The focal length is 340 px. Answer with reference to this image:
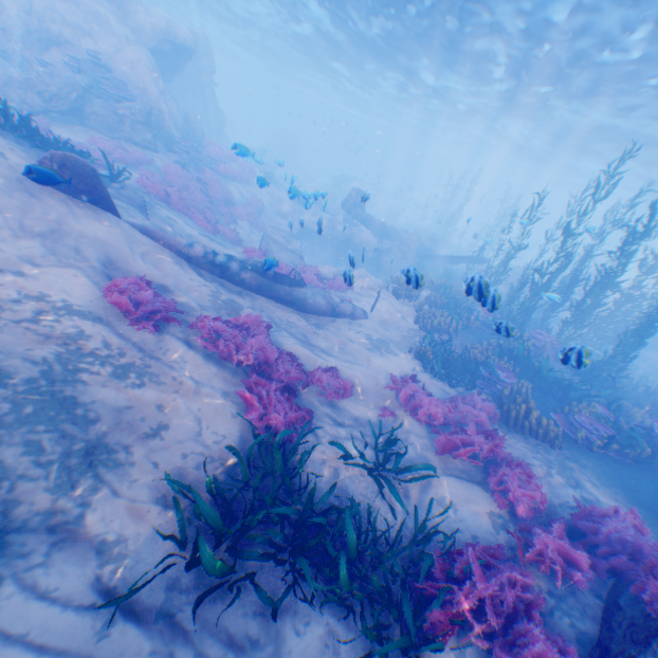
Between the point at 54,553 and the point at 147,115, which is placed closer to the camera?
the point at 54,553

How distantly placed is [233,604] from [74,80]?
2146 centimetres

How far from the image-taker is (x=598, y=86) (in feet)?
58.0

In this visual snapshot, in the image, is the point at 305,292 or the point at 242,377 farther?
the point at 305,292

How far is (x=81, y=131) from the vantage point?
16.3 meters

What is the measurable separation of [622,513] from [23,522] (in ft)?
29.5

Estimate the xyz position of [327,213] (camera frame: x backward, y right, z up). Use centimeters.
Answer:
(-3003, -12, 1028)

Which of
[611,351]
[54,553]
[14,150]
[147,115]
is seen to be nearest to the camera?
[54,553]

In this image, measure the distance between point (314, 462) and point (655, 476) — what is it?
8703 mm

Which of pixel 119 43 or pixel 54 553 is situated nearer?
pixel 54 553

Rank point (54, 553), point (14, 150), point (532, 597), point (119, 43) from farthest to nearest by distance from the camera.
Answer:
1. point (119, 43)
2. point (14, 150)
3. point (532, 597)
4. point (54, 553)

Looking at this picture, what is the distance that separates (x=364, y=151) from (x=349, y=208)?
46.3 m

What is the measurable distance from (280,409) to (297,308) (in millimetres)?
5799

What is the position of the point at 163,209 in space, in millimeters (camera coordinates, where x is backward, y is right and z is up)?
(-12407, -6037, 4344)

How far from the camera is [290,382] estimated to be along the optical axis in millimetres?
8013

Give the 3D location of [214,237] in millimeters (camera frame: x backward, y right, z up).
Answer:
(-14334, -4839, 3863)

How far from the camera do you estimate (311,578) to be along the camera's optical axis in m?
4.40

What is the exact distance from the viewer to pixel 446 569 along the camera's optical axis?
494 cm

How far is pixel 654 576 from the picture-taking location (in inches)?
173

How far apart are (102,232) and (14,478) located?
5938 mm

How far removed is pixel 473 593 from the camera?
182 inches

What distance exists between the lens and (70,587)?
12.0 feet

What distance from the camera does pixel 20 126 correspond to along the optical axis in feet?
29.3
